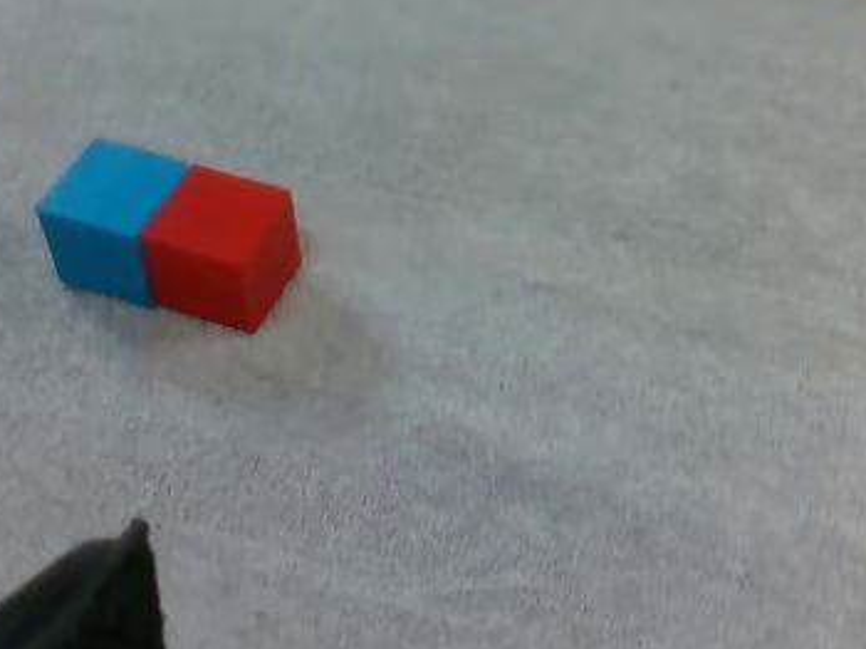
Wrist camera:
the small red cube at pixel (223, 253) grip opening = 5.8 cm
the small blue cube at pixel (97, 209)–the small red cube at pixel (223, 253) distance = 5.0 cm
